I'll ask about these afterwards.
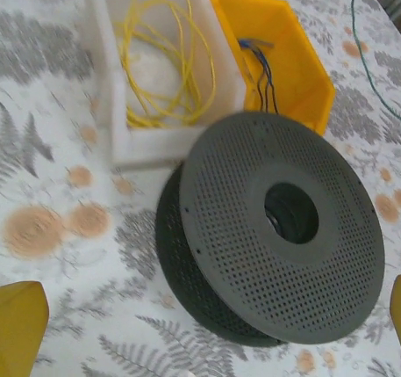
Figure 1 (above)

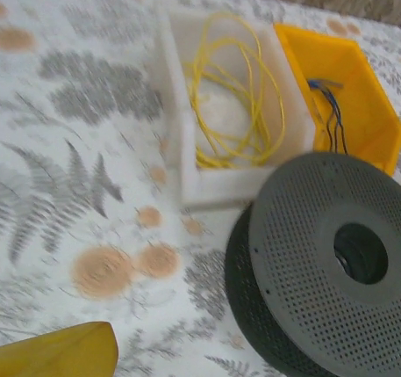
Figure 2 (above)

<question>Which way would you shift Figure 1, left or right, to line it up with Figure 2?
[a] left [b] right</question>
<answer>b</answer>
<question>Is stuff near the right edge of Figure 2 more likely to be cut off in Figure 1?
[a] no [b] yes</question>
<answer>a</answer>
